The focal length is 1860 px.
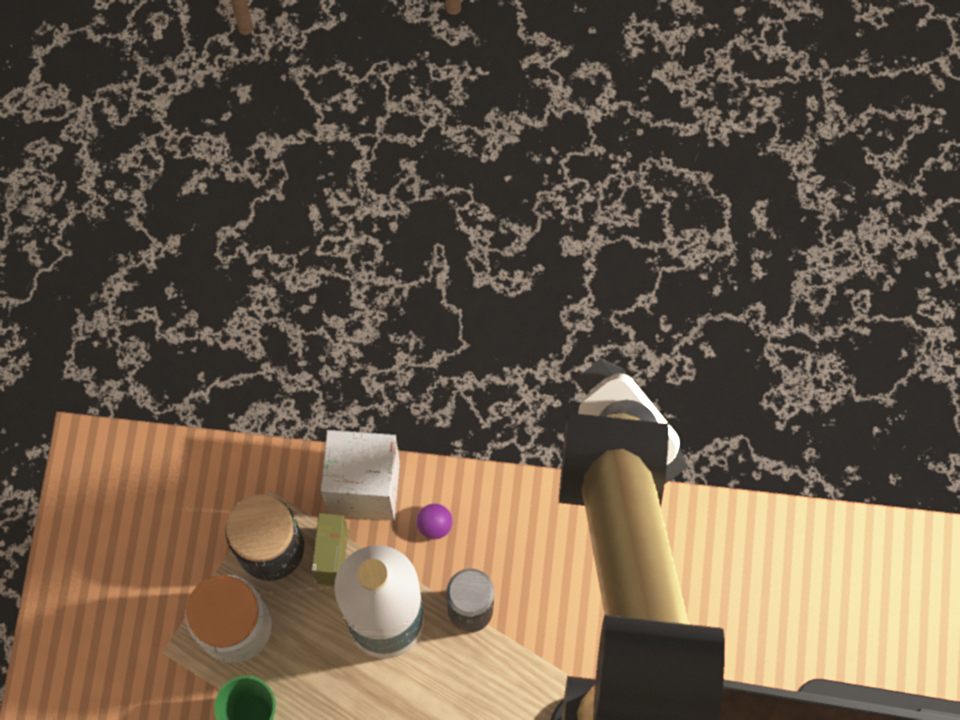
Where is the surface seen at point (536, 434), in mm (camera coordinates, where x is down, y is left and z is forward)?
(127, -96, 3163)

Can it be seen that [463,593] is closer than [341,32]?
Yes

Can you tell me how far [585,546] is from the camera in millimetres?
2195

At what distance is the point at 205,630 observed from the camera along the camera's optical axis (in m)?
2.042

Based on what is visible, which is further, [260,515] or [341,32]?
[341,32]

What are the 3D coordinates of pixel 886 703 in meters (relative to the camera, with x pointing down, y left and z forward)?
(0.395, -0.467, 2.134)

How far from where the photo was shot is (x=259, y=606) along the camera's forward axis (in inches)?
81.38

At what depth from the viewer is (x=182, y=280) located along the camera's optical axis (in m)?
3.240

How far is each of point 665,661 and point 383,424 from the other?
1.880m

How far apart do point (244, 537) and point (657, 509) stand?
70.1 centimetres

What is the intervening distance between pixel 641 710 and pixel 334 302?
1979 millimetres

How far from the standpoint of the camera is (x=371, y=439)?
2094mm

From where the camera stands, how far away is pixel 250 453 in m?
2.226

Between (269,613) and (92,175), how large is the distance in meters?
1.371

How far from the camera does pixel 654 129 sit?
332.6cm

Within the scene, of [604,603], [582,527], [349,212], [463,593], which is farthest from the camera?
[349,212]

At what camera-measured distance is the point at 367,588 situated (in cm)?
187.2
